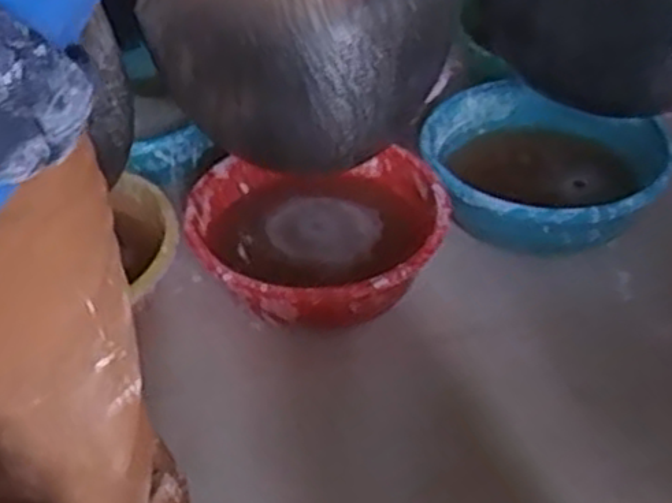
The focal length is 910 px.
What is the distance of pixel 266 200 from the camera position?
1.513 meters

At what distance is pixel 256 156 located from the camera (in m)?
1.171

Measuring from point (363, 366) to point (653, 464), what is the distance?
421 millimetres

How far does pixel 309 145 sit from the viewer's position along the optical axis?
1.088 meters

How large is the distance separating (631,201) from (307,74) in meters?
0.646

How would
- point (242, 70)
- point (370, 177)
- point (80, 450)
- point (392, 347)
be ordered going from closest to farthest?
point (80, 450) → point (242, 70) → point (392, 347) → point (370, 177)

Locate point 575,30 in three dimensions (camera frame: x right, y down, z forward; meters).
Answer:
(0.328, -0.303, 1.256)

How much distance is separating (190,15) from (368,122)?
0.247m

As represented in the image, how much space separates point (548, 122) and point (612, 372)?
0.514 meters

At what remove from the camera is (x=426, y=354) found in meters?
1.369

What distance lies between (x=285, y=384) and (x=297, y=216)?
0.271 m

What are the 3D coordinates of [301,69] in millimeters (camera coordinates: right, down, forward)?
(-39, -208, 1027)

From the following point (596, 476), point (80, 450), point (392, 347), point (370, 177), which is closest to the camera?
point (80, 450)

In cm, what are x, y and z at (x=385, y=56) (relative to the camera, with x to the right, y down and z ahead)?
(5.7, -22.8, 105.8)

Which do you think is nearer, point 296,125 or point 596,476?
point 296,125

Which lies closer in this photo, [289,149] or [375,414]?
[289,149]

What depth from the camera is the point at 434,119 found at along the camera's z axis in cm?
159.9

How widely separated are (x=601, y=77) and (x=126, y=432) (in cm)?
95.1

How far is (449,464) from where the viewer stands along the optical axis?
49.76 inches

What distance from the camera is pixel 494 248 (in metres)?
1.554

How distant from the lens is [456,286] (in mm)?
1495

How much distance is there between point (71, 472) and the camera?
56.4 centimetres

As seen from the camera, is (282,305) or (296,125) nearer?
(296,125)
